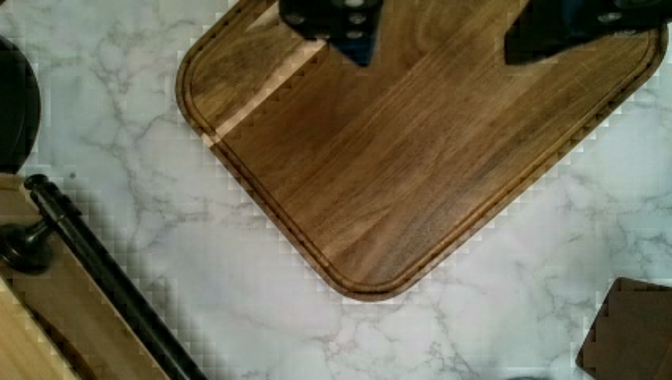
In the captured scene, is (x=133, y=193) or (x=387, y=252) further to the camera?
(x=133, y=193)

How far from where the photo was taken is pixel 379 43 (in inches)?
18.03

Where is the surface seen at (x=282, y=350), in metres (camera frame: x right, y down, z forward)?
(-0.057, 0.156, 0.461)

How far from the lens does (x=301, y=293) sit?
0.46m

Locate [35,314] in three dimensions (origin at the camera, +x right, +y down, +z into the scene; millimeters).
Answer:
(-230, 97, 365)

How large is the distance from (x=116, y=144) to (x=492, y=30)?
380 millimetres

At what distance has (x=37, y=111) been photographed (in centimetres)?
50.2

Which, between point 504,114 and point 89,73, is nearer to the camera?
point 504,114

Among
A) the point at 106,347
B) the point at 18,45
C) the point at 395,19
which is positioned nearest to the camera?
the point at 106,347

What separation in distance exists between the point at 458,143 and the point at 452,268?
11.5 cm

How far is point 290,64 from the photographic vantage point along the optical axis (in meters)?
0.47

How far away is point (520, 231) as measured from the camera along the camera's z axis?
447 mm

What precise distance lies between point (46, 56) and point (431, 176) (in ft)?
1.36

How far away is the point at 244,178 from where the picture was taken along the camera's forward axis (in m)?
0.47

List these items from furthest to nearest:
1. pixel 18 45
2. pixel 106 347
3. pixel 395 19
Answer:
pixel 18 45
pixel 395 19
pixel 106 347

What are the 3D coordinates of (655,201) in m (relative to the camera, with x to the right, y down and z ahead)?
(0.279, 0.015, 0.438)

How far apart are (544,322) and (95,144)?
18.25 inches

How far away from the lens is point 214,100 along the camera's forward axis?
473 mm

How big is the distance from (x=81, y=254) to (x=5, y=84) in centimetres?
22.5

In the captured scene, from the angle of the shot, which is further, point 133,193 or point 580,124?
point 133,193

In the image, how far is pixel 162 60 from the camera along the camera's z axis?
0.49 m

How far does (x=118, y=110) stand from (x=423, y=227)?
32.6 centimetres

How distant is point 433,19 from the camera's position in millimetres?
455
